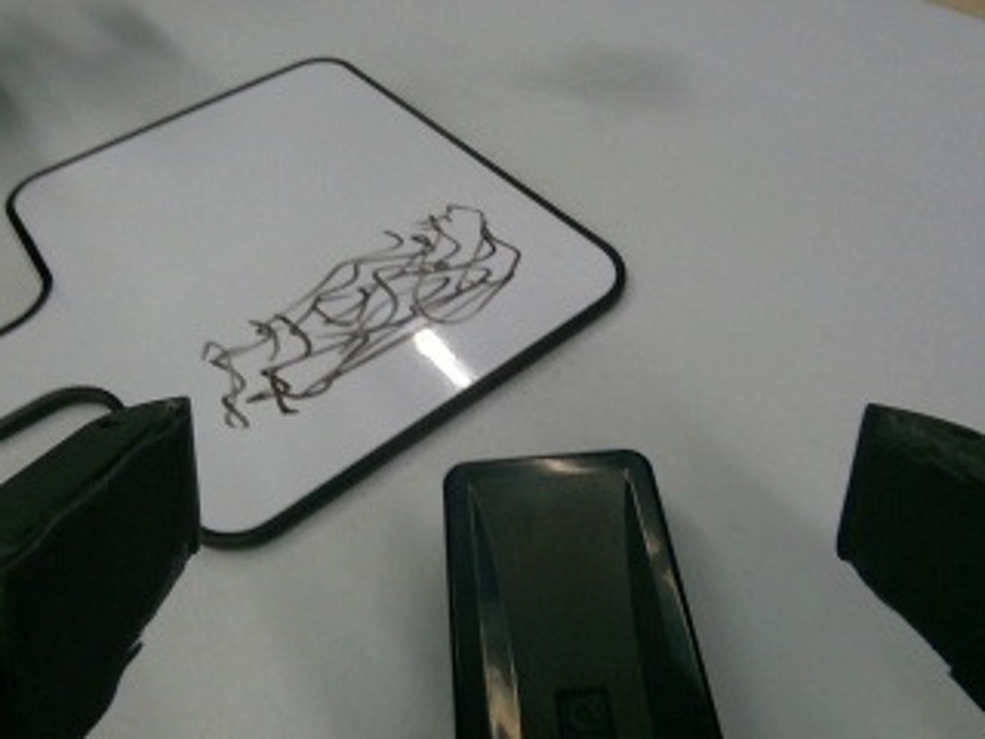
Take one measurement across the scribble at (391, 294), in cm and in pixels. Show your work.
Actual size ≈ 10.3 cm
Opposite edges: (229, 381), (498, 237)
Apparent size = √((498 - 229)² + (381 - 237)²) = 305 px
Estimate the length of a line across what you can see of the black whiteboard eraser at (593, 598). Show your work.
Actual size ≈ 4.8 cm
Opposite edges: (450, 606), (680, 594)
Apparent size = √((680 - 450)² + (606 - 594)²) = 230 px
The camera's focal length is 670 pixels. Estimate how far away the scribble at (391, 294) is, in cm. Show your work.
Distance = focal length · actual size / apparent size = 670 · 10.3 / 305 = 22.6 cm
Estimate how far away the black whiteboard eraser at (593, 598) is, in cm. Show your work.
Distance = focal length · actual size / apparent size = 670 · 4.8 / 230 = 14.0 cm
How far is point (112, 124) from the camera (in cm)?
30.6
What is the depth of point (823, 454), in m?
0.183
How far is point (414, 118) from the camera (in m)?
0.286
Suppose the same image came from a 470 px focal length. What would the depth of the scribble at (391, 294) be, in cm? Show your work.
Distance = focal length · actual size / apparent size = 470 · 10.3 / 305 = 15.9 cm
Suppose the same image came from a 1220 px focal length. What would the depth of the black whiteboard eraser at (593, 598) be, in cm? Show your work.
Distance = focal length · actual size / apparent size = 1220 · 4.8 / 230 = 25.5 cm
